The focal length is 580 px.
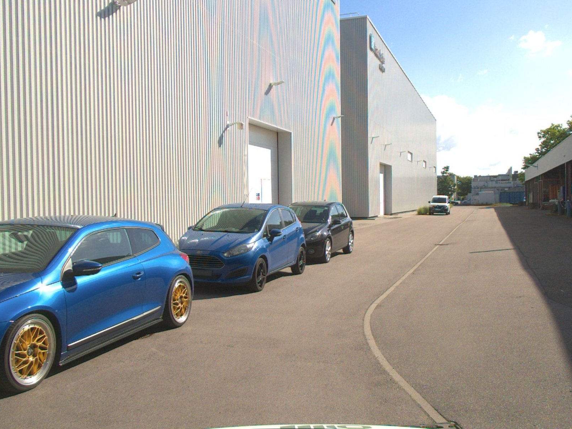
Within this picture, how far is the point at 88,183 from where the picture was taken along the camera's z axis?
12995mm

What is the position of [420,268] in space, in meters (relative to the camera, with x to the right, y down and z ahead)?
(3.17, 1.21, 13.57)

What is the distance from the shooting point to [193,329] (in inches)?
285

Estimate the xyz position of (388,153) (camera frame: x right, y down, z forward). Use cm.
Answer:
(918, -521, 5172)

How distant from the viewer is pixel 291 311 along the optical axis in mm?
8203

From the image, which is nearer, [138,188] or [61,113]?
[61,113]

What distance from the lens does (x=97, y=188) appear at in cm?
1321

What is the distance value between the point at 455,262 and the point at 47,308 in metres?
11.2

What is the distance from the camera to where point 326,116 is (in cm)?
3198

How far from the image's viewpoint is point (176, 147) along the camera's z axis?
16573 millimetres

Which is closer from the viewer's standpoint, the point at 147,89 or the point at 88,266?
the point at 88,266

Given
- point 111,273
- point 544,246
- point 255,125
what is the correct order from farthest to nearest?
point 255,125, point 544,246, point 111,273

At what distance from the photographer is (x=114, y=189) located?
13.9 meters

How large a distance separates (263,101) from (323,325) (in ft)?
54.4

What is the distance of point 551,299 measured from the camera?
8155 mm

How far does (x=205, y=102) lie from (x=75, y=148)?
6418mm

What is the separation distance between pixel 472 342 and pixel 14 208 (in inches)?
342

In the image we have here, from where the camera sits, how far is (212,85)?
18794 mm

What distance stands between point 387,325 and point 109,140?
28.9 feet

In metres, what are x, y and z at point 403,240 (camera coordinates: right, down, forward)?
(4.53, 0.96, 22.17)

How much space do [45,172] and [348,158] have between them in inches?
1319

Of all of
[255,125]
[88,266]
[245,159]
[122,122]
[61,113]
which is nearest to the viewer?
[88,266]

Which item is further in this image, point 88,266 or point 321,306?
point 321,306
